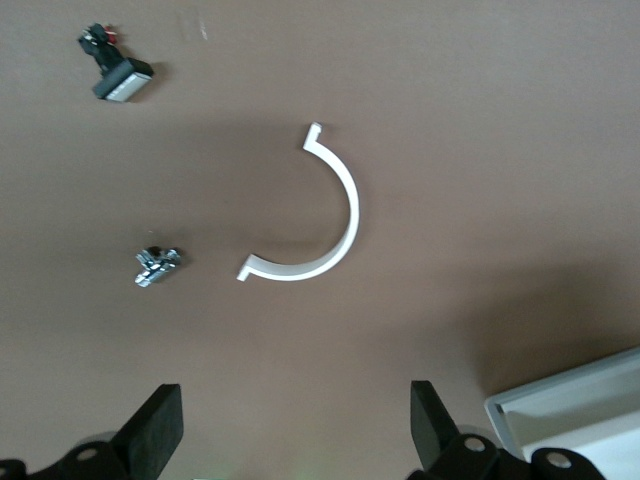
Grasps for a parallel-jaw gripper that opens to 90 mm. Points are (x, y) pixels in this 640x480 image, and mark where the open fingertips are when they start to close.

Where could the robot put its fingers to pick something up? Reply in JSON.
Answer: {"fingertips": [[134, 245], [173, 279]]}

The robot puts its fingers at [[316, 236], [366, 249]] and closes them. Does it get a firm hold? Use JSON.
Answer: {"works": true}

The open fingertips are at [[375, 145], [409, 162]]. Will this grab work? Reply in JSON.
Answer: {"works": false, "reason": "misses"}

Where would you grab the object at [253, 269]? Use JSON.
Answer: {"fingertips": [[332, 232], [358, 245]]}

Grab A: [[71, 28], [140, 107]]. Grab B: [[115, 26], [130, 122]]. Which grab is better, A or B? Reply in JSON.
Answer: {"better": "A", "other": "slips"}

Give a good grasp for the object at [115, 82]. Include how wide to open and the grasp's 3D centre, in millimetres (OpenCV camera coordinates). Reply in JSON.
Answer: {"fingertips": [[94, 99], [143, 42]], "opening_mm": 79, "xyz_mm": [-201, -169, 376]}

